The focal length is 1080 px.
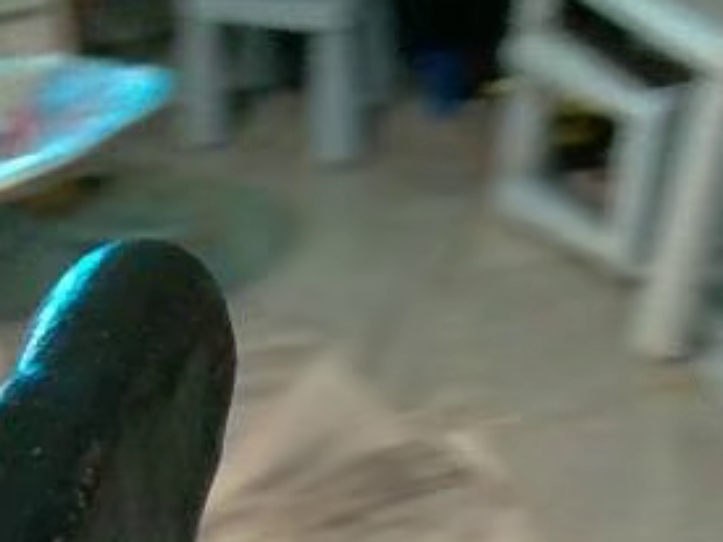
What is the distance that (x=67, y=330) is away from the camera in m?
0.086

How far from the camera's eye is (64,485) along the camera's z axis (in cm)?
6.7

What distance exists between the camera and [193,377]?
0.303ft

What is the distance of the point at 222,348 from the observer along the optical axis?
4.10 inches

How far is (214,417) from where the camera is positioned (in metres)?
0.103

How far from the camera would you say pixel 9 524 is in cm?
6.4
